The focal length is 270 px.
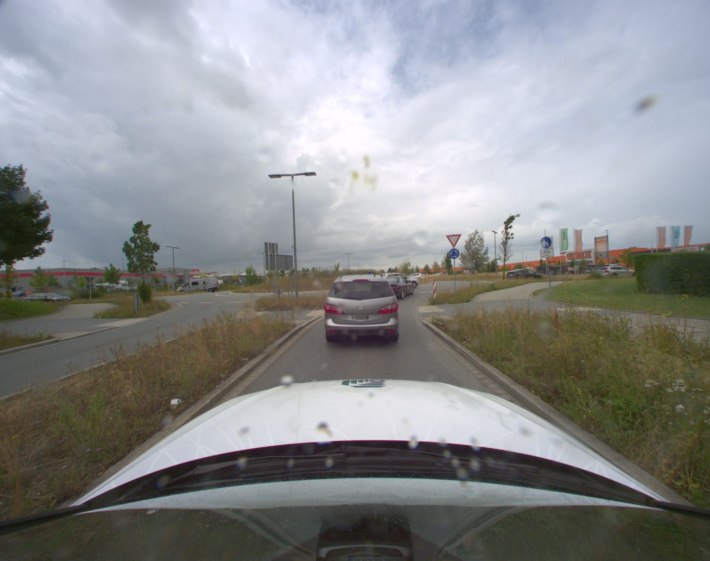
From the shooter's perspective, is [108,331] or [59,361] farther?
[108,331]

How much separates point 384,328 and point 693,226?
85.1 metres

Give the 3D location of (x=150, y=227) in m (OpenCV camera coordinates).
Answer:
(-15.58, -3.75, 19.73)

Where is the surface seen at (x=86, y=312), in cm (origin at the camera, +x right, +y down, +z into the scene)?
(-1565, 192, 1520)

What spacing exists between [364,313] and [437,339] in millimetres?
1925

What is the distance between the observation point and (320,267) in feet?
125

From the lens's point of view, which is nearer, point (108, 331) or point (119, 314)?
point (108, 331)

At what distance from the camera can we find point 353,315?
19.3 ft

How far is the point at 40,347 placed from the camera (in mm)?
7605

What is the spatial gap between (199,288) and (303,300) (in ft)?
124

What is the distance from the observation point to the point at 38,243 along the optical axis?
13.8 metres

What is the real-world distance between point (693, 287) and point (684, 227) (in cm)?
7304

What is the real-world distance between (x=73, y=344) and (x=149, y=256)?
1457cm

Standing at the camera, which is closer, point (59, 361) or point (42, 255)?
point (59, 361)

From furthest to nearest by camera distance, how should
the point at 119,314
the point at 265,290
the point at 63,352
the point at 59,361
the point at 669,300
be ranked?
the point at 265,290, the point at 119,314, the point at 669,300, the point at 63,352, the point at 59,361

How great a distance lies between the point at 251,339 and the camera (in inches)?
201

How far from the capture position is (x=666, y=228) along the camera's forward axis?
5458cm

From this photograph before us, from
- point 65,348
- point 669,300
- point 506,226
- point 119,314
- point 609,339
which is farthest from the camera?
point 506,226

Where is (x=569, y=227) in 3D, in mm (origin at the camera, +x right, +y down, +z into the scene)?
(40540, -9780, 51530)

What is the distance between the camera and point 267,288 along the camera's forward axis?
29.7 meters

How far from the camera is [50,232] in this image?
14.1 metres

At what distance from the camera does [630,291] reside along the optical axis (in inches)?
491

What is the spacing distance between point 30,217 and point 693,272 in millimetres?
29282
